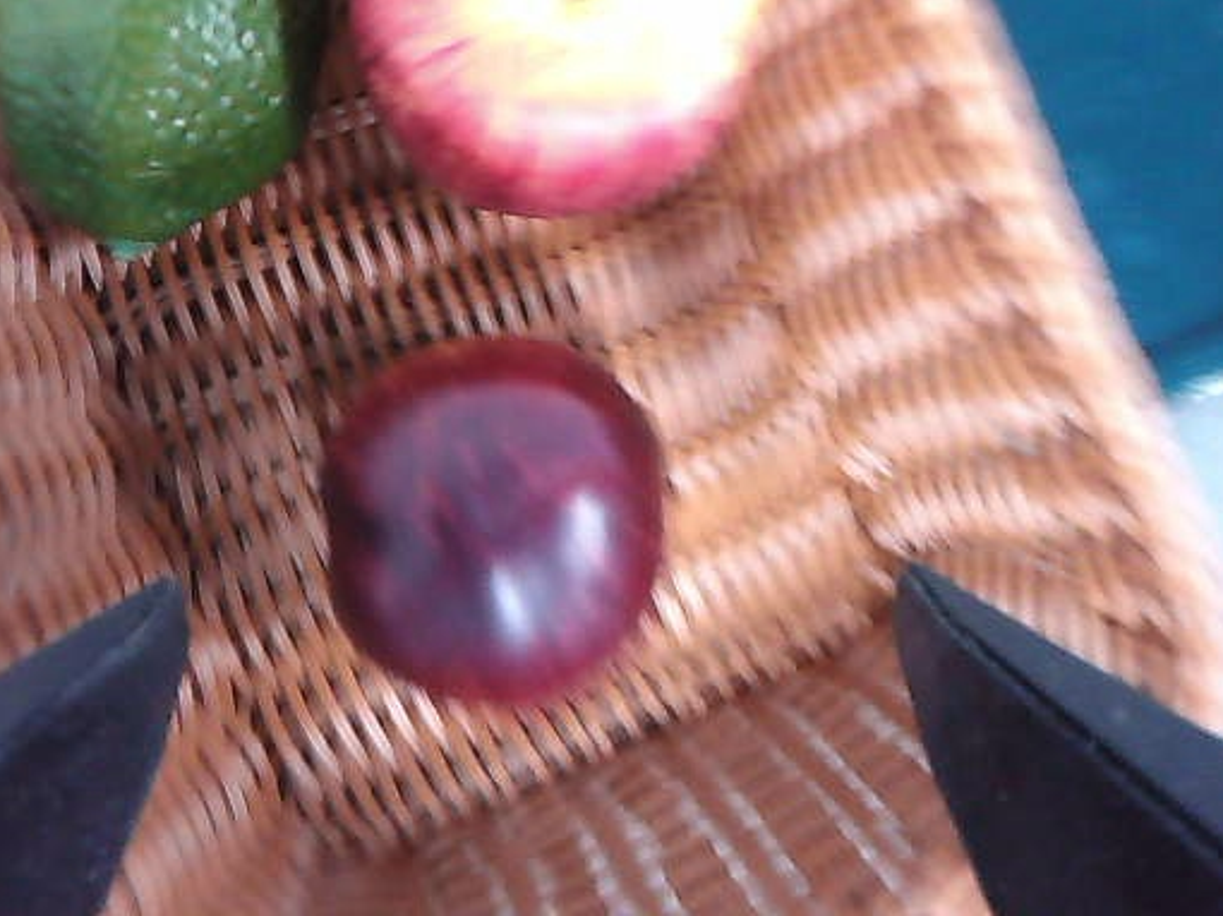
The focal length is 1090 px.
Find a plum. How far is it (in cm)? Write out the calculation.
Pixel: (492, 516)
Opposite edges: (493, 339), (493, 701)
Size in pixels = 701 - 339 = 362 px
Physical size ≈ 5.5 cm
Depth = focal length × physical size / size in pixels = 1090 × 5.5 / 362 = 16.6 cm
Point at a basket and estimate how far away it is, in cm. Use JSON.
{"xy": [768, 487], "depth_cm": 22.7}
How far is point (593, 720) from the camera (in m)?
0.22
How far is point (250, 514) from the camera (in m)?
0.21
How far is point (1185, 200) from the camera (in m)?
0.25
